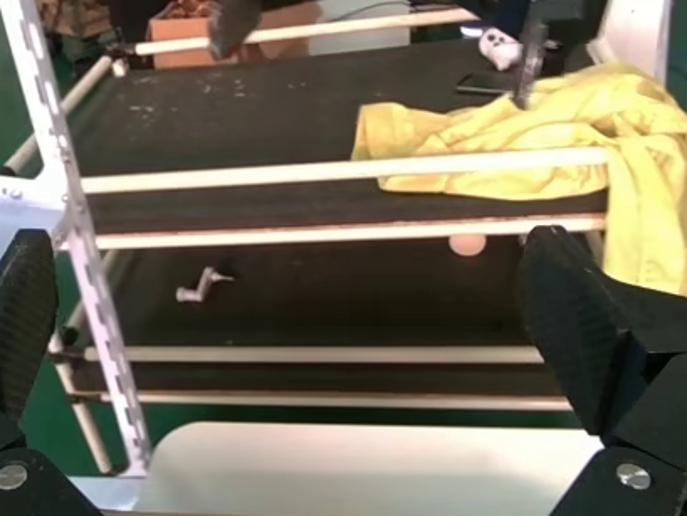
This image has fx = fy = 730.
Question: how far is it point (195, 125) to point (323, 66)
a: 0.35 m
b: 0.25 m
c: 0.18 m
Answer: a

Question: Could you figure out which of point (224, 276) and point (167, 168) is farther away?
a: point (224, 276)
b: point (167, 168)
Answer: a

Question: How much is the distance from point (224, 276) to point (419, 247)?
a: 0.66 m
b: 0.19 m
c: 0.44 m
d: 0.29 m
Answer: c

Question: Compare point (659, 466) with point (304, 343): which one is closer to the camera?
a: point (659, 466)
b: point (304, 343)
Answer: a

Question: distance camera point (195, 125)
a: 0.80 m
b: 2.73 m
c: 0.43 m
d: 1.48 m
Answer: d

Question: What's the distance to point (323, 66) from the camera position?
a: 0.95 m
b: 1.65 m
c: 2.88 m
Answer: b

